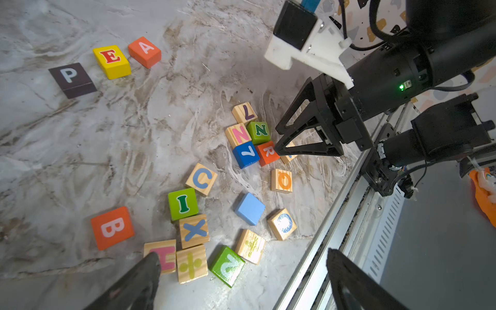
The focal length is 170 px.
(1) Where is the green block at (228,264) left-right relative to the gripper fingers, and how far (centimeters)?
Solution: left: 2
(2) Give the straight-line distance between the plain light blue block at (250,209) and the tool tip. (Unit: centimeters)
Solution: 13
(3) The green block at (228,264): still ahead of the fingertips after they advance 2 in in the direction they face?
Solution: Yes
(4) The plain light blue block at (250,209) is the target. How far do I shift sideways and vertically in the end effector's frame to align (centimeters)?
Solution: right: 1, then down: 7
